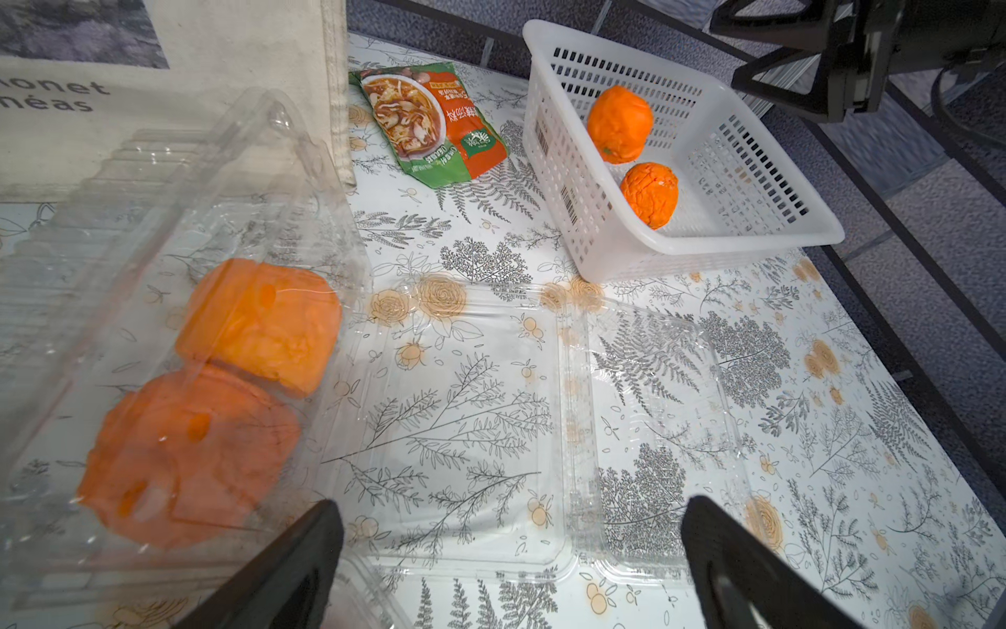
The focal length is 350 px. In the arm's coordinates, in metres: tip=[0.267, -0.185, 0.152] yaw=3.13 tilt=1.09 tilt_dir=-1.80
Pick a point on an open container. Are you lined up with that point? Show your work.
Open container: pixel (462, 408)
Where the gripper would land if lowered straight down: (417, 538)
Error right in the image ~ 0.021 m
Error up in the image ~ 0.073 m
Image right, in the arm's axes = (cos(yaw), sin(yaw)) = (cos(3.13), sin(3.13)) = (-1.000, 0.012)
Image up, in the arm's axes = (-sin(yaw), cos(yaw)) = (-0.012, -1.000)
Move = error right * image right + error up * image up = 0.021 * (-1.000, 0.012) + 0.073 * (-0.012, -1.000) = (-0.022, -0.073) m
Goal = tip + move = (0.267, -0.185) + (-0.022, -0.073) = (0.245, -0.258) m
Length of the move = sqrt((-0.022)**2 + (-0.073)**2) = 0.076 m
Lined up (within 0.02 m)? 0.076 >= 0.02, so no
